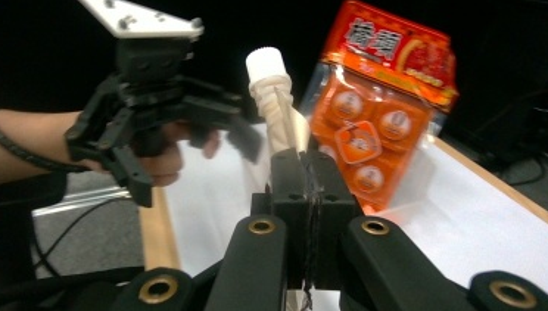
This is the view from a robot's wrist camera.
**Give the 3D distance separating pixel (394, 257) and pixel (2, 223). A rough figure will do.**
53 cm.

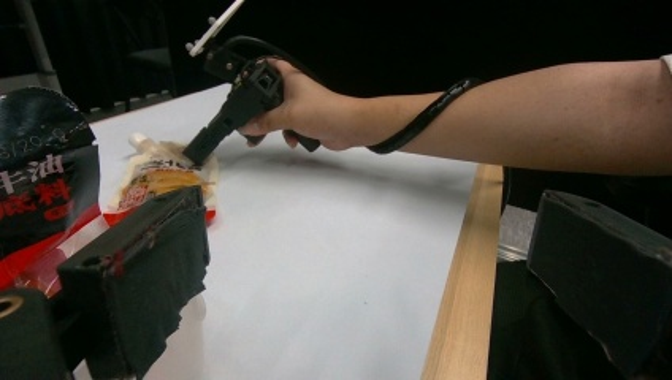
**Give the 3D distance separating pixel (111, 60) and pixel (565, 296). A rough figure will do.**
261 cm.

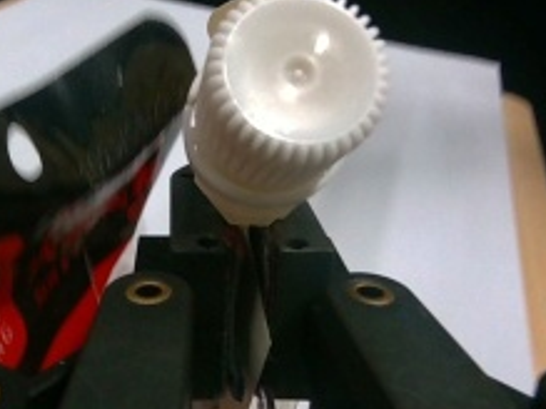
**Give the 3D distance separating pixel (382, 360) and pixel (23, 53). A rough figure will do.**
48 cm.

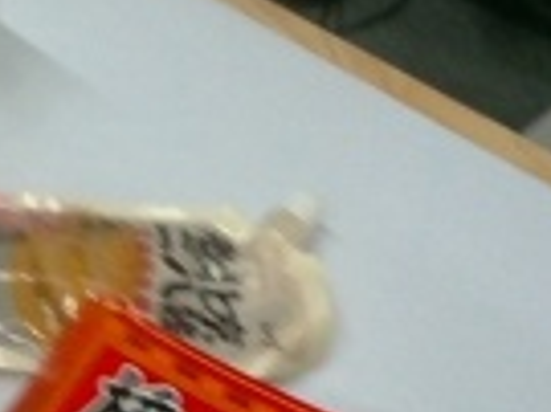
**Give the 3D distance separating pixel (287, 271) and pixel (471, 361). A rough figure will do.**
8 cm.

